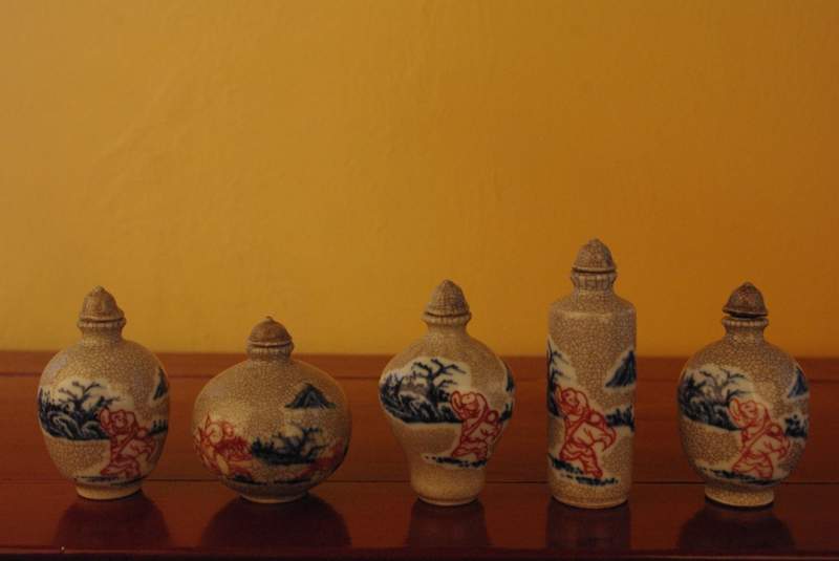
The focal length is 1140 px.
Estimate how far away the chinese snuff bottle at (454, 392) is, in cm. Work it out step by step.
Opposite edges: (445, 280), (456, 505)
Physical span ≈ 7.9 cm
Span in the image = sqrt((456 - 445)^2 + (505 - 280)^2) = 225 px
Distance from the camera = focal length * physical span / span in the image = 1140 * 7.9 / 225 = 40.0 cm
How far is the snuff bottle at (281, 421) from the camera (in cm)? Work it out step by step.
Opposite edges: (220, 372), (323, 481)
Physical span ≈ 5.3 cm
Span in the image = sqrt((323 - 220)^2 + (481 - 372)^2) = 150 px
Distance from the camera = focal length * physical span / span in the image = 1140 * 5.3 / 150 = 40.3 cm
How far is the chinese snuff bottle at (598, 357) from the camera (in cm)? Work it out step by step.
Opposite edges: (593, 238), (591, 508)
Physical span ≈ 9.5 cm
Span in the image = sqrt((593 - 591)^2 + (508 - 238)^2) = 270 px
Distance from the camera = focal length * physical span / span in the image = 1140 * 9.5 / 270 = 40.1 cm
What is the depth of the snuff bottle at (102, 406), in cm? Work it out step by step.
Opposite edges: (102, 287), (102, 499)
Physical span ≈ 7.7 cm
Span in the image = 499 - 287 = 212 px
Distance from the camera = focal length * physical span / span in the image = 1140 * 7.7 / 212 = 41.4 cm
